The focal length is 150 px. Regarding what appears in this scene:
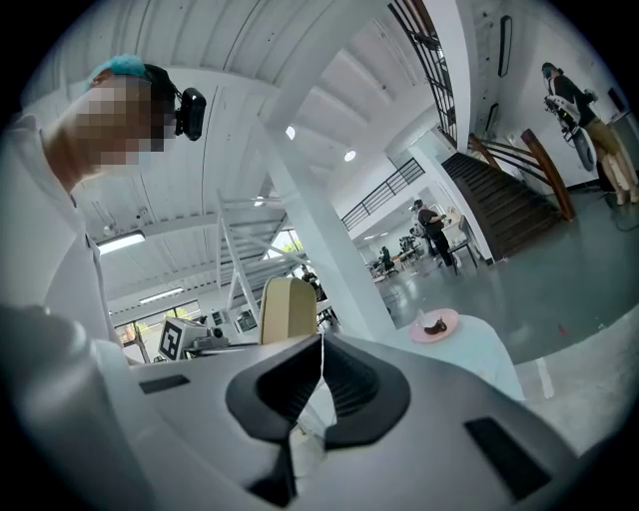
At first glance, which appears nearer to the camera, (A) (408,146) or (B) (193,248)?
(B) (193,248)

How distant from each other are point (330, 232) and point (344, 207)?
20.115 feet

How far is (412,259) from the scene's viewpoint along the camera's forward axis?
4.40 meters

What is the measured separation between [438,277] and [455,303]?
3.806ft

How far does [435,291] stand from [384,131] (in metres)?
5.86

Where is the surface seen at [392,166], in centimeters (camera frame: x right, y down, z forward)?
(278.1, -349.4, 498.4)

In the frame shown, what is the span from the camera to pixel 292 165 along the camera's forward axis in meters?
1.00

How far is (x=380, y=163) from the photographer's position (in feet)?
17.11

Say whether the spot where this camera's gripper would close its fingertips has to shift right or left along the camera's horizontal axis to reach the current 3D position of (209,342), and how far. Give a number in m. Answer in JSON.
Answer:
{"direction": "left", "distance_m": 0.168}

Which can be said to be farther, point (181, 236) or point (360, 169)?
point (360, 169)

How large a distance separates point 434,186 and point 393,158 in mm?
2770

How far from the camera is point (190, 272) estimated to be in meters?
2.90

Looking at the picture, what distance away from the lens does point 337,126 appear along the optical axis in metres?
3.79

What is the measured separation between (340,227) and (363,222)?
5619 mm

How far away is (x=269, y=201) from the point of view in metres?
1.06

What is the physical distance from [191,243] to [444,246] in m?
4.85

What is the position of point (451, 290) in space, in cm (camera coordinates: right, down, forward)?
(179.7, 47.1, 166.0)

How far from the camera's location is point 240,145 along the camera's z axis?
4.381ft

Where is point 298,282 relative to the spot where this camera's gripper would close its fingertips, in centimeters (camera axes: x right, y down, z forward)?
(-2.9, -1.1, 12.9)

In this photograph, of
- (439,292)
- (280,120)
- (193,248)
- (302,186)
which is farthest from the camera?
(193,248)

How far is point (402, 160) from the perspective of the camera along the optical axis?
475.3 cm

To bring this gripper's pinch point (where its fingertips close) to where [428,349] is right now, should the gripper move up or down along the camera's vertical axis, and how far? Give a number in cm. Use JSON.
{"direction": "down", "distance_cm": 32.8}

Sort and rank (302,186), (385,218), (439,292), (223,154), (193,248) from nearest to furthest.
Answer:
1. (302,186)
2. (223,154)
3. (439,292)
4. (193,248)
5. (385,218)

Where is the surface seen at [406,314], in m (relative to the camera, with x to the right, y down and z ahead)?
(1.198, 0.811, 1.859)

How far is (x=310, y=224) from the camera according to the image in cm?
91.3

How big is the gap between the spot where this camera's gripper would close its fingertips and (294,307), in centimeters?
11.2

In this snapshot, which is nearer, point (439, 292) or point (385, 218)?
point (439, 292)
